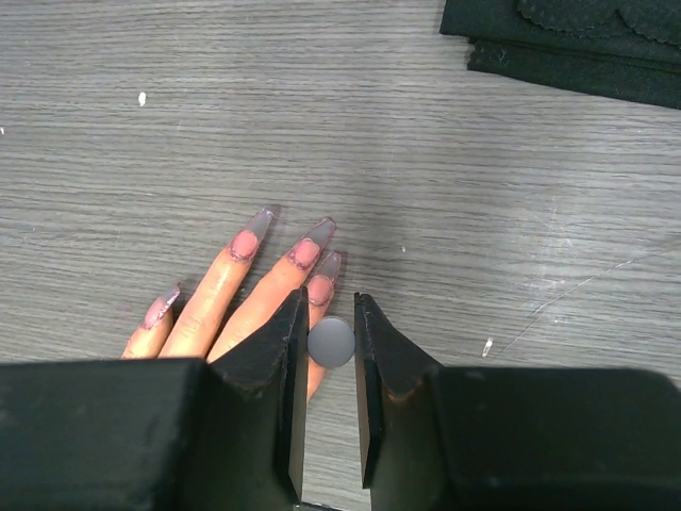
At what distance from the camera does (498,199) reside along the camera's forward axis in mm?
162

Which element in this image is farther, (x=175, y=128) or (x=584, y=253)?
(x=175, y=128)

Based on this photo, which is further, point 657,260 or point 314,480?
point 314,480

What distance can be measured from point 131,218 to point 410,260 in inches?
5.20

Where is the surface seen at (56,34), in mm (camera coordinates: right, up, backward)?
(-130, 101, -189)

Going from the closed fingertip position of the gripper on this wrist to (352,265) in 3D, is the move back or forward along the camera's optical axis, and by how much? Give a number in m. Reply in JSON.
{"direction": "forward", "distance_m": 0.030}

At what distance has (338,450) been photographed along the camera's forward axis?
0.198 metres

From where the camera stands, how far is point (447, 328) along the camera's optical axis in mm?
176

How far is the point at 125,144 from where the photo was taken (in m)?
0.191

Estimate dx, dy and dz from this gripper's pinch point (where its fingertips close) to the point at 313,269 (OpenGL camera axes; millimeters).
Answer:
(-10, 12, -31)

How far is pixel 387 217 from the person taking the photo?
0.565 feet

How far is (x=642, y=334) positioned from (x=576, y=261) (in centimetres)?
3.9

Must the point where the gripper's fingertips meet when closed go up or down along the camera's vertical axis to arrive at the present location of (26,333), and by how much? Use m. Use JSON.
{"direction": "down", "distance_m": 0.025}

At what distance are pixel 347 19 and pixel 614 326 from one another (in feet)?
0.523

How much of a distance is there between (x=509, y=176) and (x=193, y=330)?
0.141 m

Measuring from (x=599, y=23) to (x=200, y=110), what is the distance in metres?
0.154

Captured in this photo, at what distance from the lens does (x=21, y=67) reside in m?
0.195

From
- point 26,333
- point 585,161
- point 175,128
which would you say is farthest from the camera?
point 26,333

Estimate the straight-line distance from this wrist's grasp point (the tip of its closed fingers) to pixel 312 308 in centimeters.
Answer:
2.6

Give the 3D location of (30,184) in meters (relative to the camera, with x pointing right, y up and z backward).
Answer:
(-0.156, 0.035, -0.206)

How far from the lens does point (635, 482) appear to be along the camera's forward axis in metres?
0.029

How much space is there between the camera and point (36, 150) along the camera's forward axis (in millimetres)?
201

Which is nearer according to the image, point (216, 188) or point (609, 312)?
point (609, 312)

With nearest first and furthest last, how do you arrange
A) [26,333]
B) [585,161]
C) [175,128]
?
[585,161]
[175,128]
[26,333]

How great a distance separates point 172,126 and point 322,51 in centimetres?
7.4

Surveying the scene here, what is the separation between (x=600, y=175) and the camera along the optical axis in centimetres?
15.3

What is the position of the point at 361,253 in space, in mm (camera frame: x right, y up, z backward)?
(8, 0, -177)
